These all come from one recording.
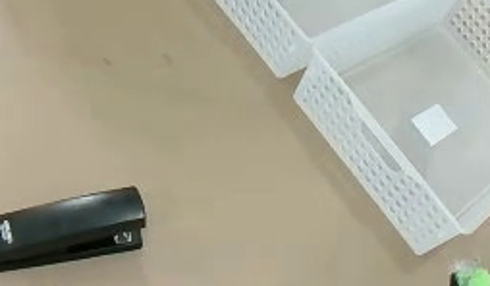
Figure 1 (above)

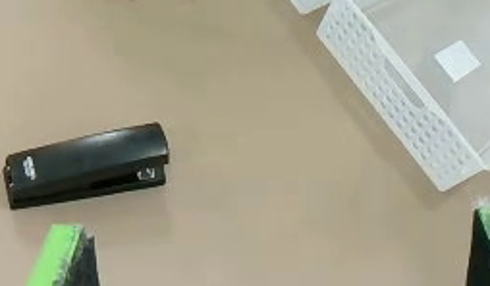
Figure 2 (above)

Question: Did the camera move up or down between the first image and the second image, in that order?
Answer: down

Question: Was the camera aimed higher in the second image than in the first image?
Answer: no

